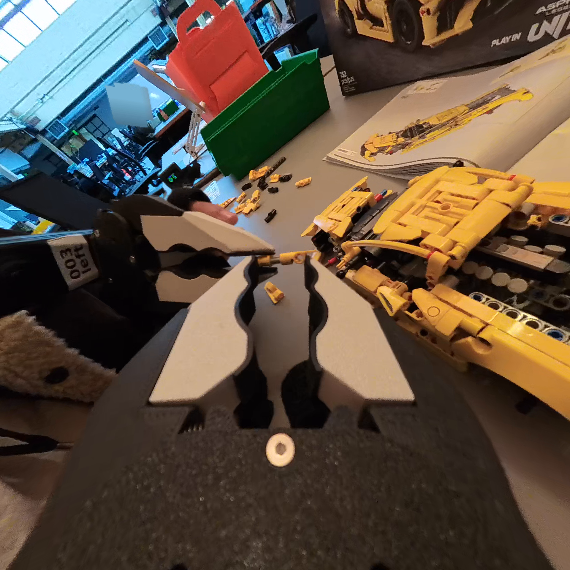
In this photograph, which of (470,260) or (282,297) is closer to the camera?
(470,260)

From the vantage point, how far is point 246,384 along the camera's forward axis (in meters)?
0.072

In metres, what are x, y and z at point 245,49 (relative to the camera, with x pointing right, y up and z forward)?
(-0.141, 0.847, 0.861)

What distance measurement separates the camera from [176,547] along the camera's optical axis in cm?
3.8

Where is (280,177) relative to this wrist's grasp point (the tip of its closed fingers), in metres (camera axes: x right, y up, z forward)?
(-0.008, 0.187, 0.296)

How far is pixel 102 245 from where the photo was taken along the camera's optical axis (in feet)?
0.635

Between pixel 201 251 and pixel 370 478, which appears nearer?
pixel 370 478

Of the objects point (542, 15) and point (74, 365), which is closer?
point (74, 365)

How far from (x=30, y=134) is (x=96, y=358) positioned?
7.157m

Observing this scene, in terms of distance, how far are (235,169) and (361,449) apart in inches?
23.02

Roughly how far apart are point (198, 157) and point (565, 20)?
38.20 inches

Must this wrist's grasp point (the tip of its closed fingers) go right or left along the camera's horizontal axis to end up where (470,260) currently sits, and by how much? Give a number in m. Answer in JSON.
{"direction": "right", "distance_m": 0.121}

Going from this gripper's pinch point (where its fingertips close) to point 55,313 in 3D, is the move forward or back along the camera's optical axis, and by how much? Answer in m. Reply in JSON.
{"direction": "forward", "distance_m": 0.086}

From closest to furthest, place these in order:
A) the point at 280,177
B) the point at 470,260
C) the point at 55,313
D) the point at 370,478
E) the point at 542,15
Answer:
the point at 370,478, the point at 470,260, the point at 55,313, the point at 542,15, the point at 280,177

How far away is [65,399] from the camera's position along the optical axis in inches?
8.64

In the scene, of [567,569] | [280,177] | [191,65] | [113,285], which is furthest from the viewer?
[191,65]

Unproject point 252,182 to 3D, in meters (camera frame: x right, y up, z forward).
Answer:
(-0.071, 0.223, 0.518)

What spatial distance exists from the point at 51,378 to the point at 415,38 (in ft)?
2.053

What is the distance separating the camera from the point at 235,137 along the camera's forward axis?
1.632ft

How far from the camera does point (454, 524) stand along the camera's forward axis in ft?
0.132

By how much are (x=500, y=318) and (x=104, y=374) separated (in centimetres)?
30.7

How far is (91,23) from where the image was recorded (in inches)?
170.07

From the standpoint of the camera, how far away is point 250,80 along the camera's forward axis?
2.970 ft

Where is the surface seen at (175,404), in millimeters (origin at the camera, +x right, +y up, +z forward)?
(-29, -31, 62)

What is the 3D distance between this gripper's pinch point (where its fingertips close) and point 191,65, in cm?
104.0

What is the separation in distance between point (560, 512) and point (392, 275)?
137mm

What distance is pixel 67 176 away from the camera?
154.41 inches
